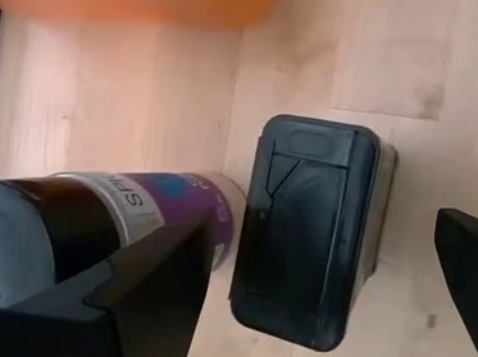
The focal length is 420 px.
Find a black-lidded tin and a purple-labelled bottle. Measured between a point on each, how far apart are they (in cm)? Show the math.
Black-lidded tin: pixel (310, 229), depth: about 10.0 cm
Purple-labelled bottle: pixel (68, 222), depth: about 10.0 cm
Gap across the image: about 5.8 cm
Depth gap = 10.0 - 10.0 = 0.0 cm
Total distance = sqrt(gap across the image^2 + depth gap^2) = sqrt(5.8^2 + 0.0^2) = 5.8 cm
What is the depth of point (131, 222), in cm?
11.6
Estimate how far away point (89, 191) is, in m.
0.112
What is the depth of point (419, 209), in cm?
17.1
